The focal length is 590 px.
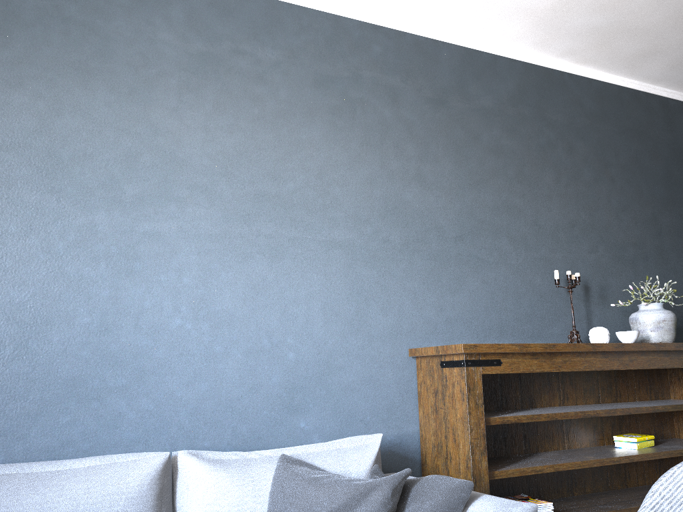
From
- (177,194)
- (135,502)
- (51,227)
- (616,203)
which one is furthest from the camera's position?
(616,203)

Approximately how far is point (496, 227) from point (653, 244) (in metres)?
1.30

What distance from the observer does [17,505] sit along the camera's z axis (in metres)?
1.86

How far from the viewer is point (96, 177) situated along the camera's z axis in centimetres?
250

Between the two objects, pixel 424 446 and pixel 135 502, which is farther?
pixel 424 446

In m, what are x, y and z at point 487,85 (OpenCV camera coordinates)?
(0.87, -1.08, 3.53)

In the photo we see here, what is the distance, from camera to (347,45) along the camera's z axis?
124 inches

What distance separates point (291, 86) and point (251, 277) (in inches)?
39.6

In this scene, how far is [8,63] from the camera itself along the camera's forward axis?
2.43 m

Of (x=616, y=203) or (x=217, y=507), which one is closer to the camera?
(x=217, y=507)

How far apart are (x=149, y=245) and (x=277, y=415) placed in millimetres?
935

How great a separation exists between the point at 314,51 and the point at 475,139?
1.05m

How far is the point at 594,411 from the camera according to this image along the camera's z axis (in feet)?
9.56

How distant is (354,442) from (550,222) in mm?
1885

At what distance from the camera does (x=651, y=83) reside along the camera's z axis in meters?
4.15

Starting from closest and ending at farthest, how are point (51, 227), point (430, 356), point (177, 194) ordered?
1. point (51, 227)
2. point (177, 194)
3. point (430, 356)

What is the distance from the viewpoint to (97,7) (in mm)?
2625

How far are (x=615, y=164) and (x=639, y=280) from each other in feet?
2.54

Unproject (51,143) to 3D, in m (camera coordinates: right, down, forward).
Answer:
(-1.20, -0.50, 2.45)

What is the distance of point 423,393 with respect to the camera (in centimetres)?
290

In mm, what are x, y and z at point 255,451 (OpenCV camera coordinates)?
(-373, 808, 2575)

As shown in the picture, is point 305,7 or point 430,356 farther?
point 305,7

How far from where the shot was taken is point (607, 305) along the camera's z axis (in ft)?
11.9
